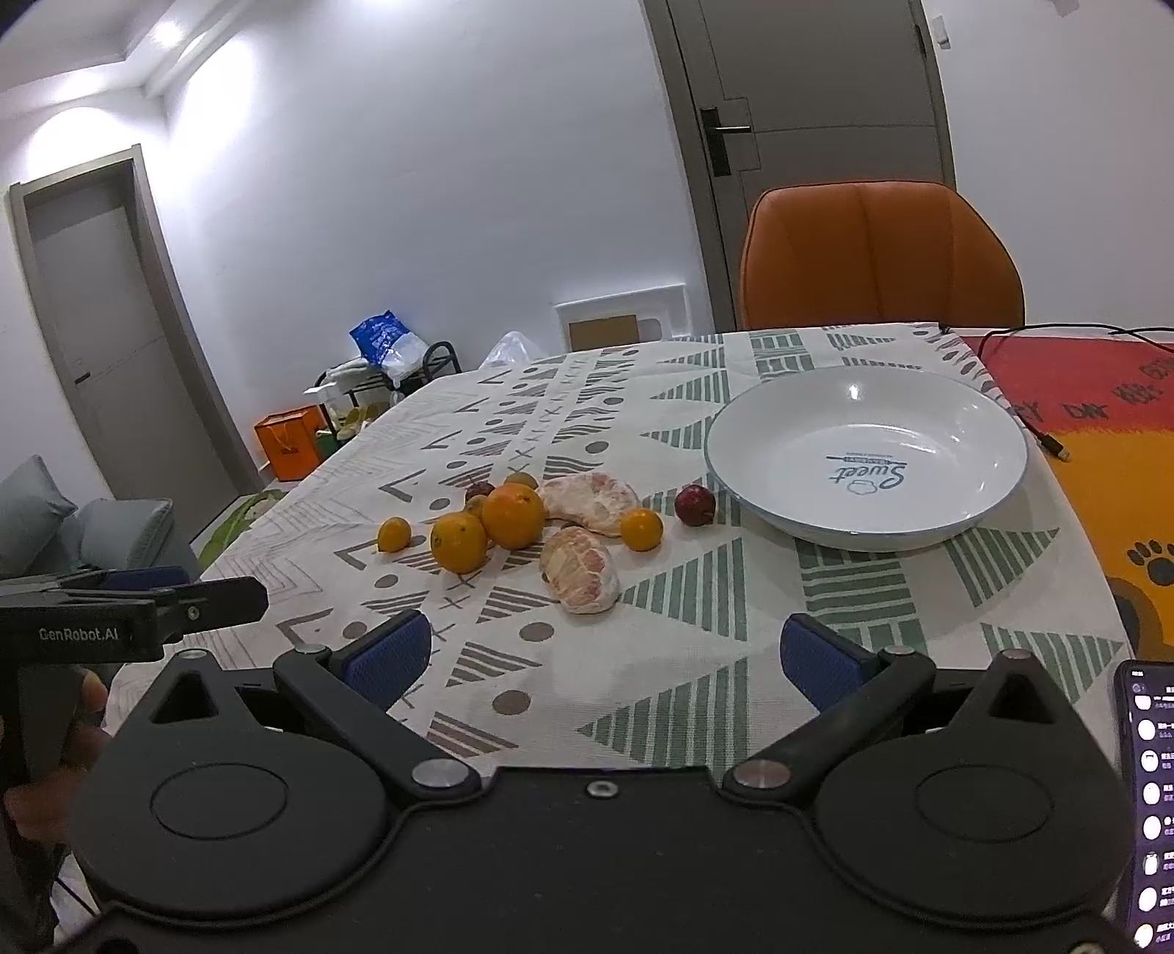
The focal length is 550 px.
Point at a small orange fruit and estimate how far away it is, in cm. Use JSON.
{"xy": [458, 534], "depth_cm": 33.5}
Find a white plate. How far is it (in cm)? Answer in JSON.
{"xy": [853, 459], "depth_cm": 34.7}
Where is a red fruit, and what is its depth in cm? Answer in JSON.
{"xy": [695, 505], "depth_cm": 32.7}
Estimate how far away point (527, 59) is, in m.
1.425
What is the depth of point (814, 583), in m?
0.269
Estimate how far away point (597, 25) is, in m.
1.316
